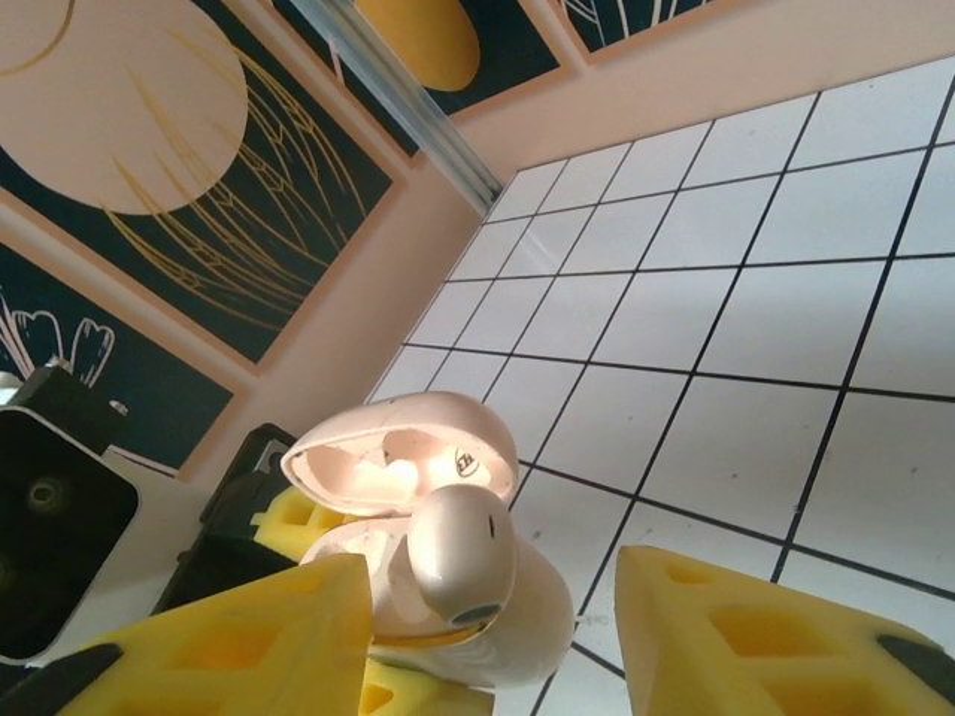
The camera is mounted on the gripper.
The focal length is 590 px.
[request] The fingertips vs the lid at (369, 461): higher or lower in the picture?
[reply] The fingertips are lower in the picture.
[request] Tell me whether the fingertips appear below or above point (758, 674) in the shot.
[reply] The fingertips appear above point (758, 674) in the shot.
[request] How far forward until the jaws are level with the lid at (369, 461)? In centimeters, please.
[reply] Around 2.6 cm to go.
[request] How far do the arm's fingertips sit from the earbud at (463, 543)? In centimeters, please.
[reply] I'd put it at 1.6 cm.
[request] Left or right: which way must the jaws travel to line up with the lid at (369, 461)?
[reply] Left, as far as I can tell.
